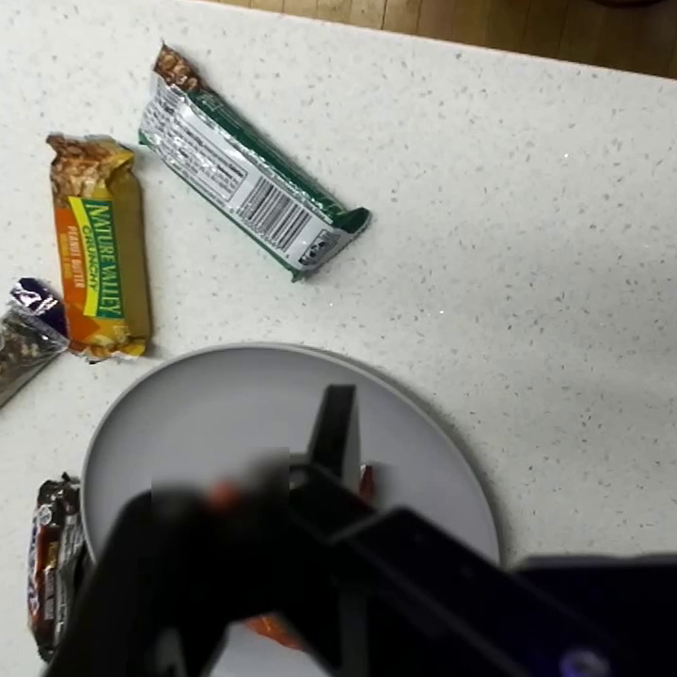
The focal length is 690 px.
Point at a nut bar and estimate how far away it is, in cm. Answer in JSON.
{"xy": [213, 149], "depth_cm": 33.9}
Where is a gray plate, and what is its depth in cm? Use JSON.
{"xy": [222, 405], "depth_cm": 40.8}
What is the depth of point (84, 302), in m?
0.379
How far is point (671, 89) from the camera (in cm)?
31.5
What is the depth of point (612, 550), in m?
0.397
